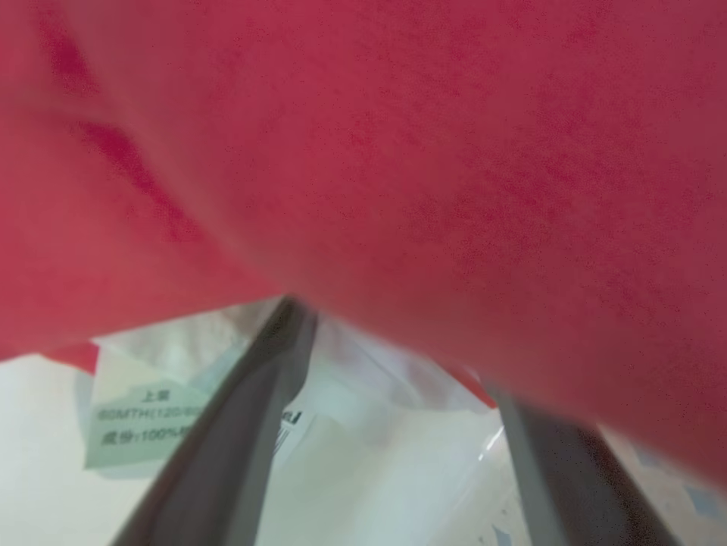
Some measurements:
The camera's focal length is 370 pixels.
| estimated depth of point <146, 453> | 13.2 centimeters. |
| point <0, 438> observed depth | 13.6 centimeters. |
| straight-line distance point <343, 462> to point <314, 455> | 1.2 centimeters. |
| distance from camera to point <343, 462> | 14.6 centimeters. |
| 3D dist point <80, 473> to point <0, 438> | 2.9 centimeters. |
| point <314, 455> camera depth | 14.4 centimeters. |
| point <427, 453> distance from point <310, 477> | 4.7 centimeters. |
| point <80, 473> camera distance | 14.3 centimeters. |
